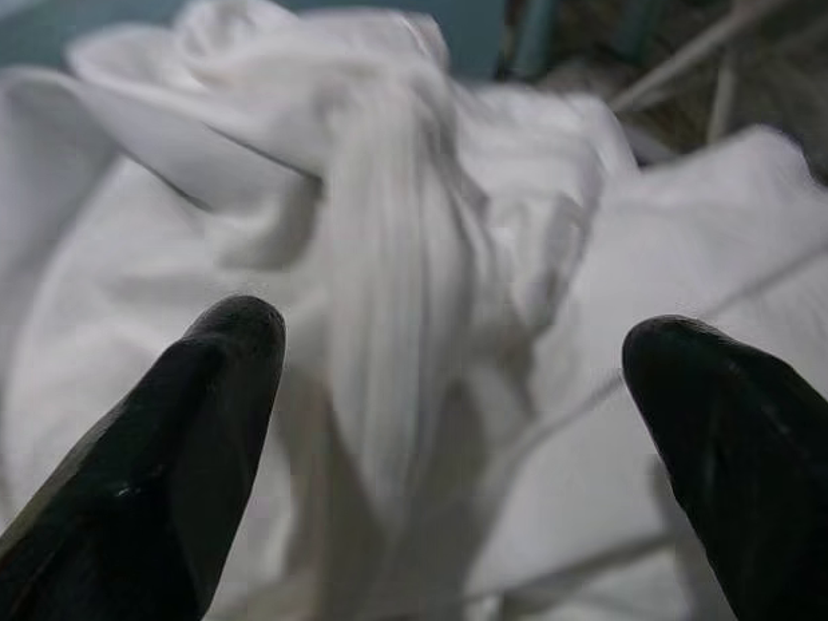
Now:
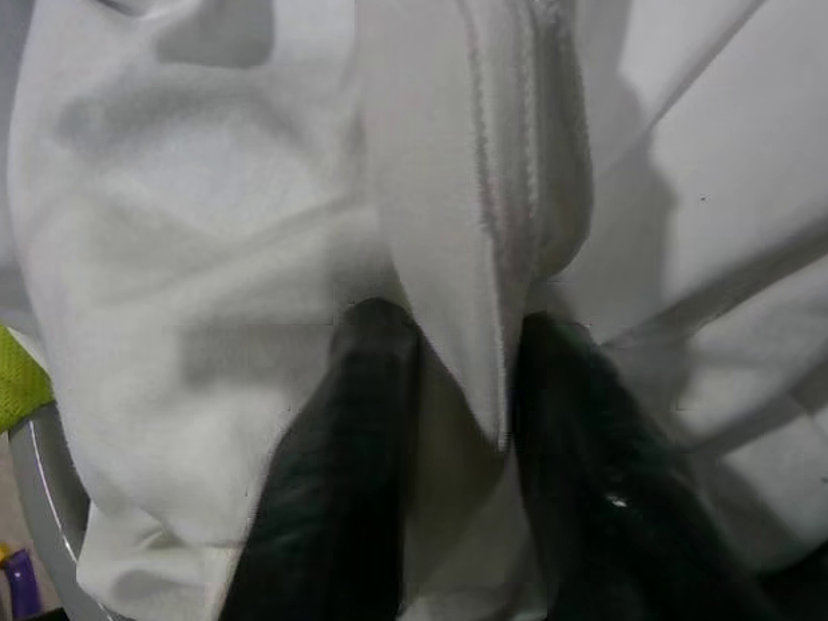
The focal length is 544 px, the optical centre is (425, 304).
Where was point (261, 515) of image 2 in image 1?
on the gripper
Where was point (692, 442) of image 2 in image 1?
out of view
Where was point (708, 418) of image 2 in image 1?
out of view
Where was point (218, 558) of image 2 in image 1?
out of view
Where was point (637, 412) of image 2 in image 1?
on the gripper
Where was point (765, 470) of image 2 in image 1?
out of view
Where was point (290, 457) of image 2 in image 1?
on the gripper
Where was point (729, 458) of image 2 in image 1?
out of view
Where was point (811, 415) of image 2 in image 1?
out of view
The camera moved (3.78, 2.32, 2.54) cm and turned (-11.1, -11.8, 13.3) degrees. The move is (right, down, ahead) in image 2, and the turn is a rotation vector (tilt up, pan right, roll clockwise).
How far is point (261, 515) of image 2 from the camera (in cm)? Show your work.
Same point in image 1: it moves with the camera, so can't triangulate
Estimated depth ≈ 5.9 cm
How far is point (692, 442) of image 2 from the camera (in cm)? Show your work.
Same point in image 1: out of view, so can't triangulate
Estimated depth ≈ 10.5 cm
